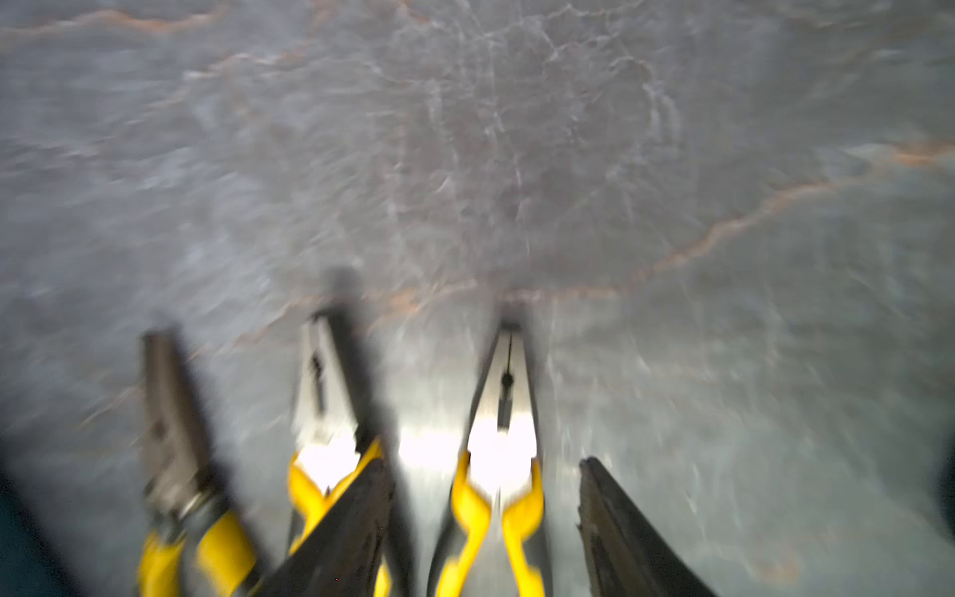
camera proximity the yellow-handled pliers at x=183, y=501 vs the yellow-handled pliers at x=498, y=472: the yellow-handled pliers at x=498, y=472
